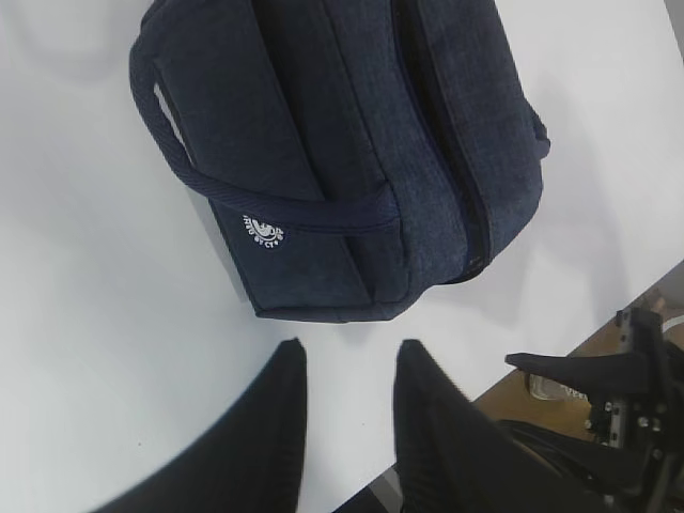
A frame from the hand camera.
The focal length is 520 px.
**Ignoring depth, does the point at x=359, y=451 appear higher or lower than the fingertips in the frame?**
Lower

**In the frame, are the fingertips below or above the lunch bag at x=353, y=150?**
Below

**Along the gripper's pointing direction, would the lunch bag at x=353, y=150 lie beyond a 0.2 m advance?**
No

